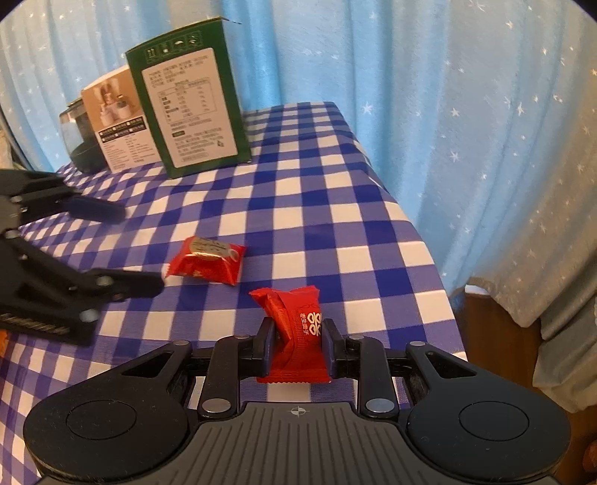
If the plain red snack packet at pixel <295, 310> and the red-wrapped candy at pixel <212, 260> swapped places, would the plain red snack packet at pixel <295, 310> look bigger to the camera afterward?

no

If the two objects were slid sideways until they lined up along the camera's line of sight, which would be blocked from view, the red-wrapped candy at pixel <212, 260> or the plain red snack packet at pixel <295, 310>?

the red-wrapped candy

